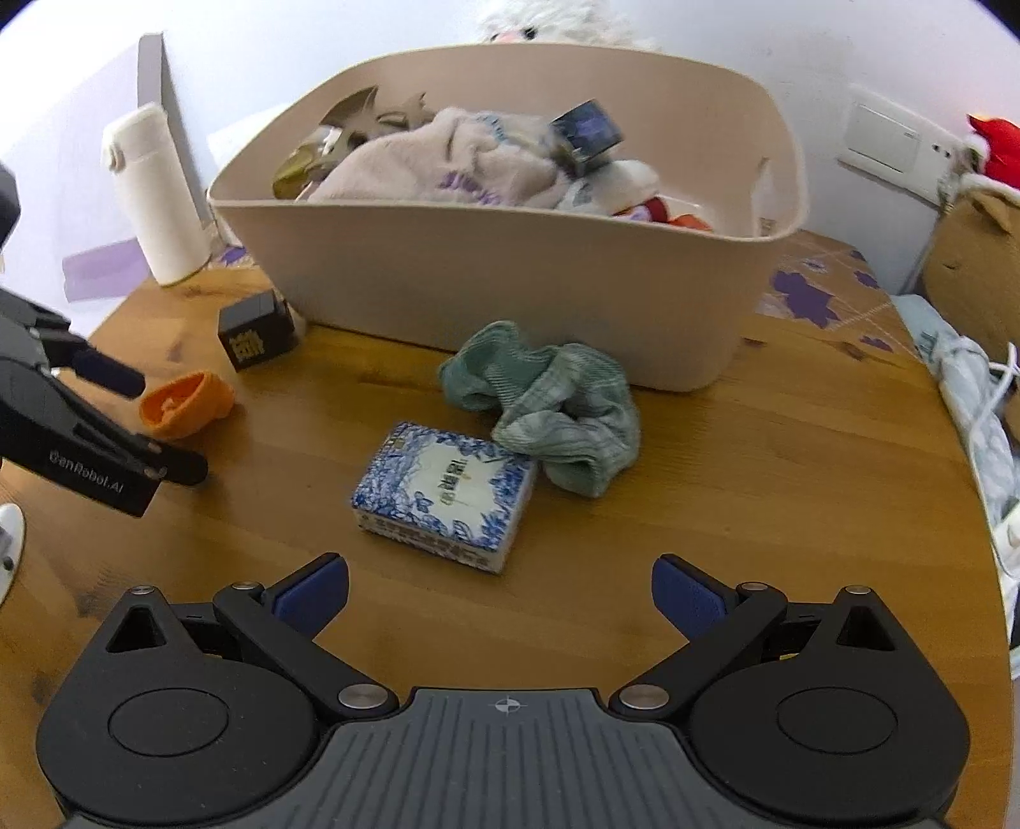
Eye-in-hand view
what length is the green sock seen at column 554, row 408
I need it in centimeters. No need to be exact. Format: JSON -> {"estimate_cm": 8}
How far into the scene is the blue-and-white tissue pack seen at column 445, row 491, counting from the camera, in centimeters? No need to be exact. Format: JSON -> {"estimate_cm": 17}
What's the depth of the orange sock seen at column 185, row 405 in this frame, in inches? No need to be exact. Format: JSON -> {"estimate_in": 8}
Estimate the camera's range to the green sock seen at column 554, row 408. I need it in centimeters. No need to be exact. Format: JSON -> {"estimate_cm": 18}
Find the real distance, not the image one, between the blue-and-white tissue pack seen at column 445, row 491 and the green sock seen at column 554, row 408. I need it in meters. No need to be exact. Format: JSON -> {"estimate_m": 0.05}
